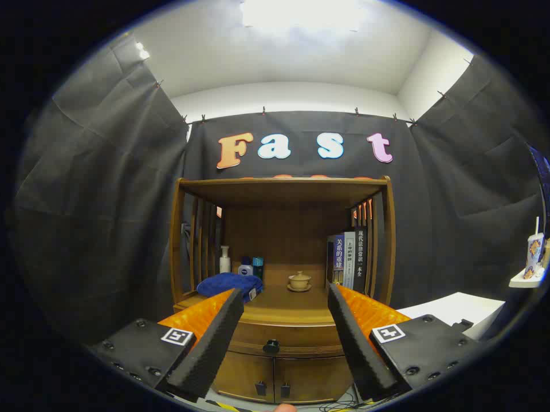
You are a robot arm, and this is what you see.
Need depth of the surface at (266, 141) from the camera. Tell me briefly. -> 1375 millimeters.
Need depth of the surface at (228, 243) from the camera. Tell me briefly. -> 797 millimeters.
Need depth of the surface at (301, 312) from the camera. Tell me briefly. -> 440 millimeters.
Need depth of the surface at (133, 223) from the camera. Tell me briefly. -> 818 millimeters.
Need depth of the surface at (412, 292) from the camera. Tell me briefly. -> 909 millimeters.
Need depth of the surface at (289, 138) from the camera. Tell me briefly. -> 1352 millimeters.
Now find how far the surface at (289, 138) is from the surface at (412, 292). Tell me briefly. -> Somewhere around 1595 millimeters.
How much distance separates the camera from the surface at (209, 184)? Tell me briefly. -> Close to 492 millimeters.
